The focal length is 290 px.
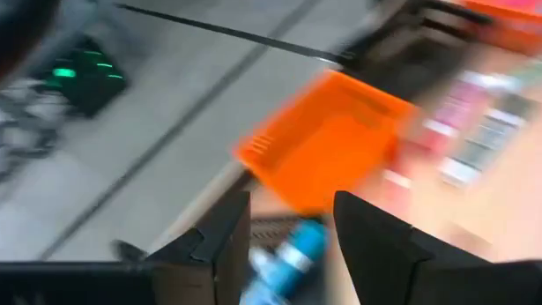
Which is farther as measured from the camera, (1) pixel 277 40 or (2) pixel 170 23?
(2) pixel 170 23

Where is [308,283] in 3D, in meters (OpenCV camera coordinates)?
(0.031, 0.110, 0.239)

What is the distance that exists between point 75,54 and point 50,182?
3.263ft

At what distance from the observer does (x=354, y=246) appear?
0.287ft

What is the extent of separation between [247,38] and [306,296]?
2351 mm

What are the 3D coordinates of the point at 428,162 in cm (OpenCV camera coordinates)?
(16.2, 1.0, 29.3)

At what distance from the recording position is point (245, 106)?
1803mm

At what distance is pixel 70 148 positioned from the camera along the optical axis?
87.21 inches

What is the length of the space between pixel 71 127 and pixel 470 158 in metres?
2.856

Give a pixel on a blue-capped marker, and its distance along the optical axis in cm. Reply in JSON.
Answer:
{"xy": [288, 258], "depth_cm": 23.9}

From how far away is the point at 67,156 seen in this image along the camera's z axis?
2162 mm

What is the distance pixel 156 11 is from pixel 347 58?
367.0 cm

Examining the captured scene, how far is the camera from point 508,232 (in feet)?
0.771

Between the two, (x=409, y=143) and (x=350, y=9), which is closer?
(x=409, y=143)

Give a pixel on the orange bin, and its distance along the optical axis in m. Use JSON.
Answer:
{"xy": [328, 149], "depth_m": 0.340}

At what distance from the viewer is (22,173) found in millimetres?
2239

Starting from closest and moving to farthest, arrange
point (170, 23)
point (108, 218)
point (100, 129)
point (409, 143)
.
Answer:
point (409, 143) < point (108, 218) < point (100, 129) < point (170, 23)

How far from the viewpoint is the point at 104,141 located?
6.934 ft

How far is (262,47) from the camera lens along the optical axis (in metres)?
2.157
